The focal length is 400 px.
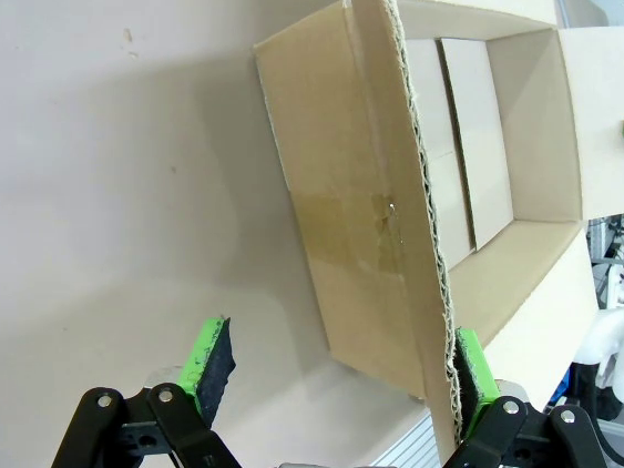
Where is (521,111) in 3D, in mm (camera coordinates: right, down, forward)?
(260, -153, 438)

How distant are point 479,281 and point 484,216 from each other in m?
0.107

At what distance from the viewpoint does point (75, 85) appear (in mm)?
199

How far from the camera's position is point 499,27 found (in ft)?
1.105

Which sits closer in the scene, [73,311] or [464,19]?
[73,311]

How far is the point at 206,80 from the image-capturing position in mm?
250

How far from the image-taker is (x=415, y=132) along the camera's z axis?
145mm

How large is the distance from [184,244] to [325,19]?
0.528 feet

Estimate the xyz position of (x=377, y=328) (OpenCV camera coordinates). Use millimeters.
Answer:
(42, 61, 254)

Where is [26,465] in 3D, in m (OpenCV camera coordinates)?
(-0.190, 0.152, 0.185)

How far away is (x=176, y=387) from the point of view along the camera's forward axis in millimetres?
99

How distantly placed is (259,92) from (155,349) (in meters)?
0.191

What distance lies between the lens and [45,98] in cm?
18.9

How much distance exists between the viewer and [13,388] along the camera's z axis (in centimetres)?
18.5

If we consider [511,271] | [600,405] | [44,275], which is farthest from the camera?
[600,405]

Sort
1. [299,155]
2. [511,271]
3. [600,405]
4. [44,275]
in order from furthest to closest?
[600,405] > [511,271] > [299,155] > [44,275]

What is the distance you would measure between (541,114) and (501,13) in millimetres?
190

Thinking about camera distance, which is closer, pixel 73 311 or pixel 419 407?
pixel 73 311

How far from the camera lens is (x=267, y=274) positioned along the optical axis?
29.1cm

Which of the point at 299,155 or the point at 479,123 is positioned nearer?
the point at 299,155

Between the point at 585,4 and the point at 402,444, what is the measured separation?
6.468 ft

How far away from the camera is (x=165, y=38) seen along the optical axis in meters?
0.229

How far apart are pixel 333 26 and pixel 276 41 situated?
0.190 ft
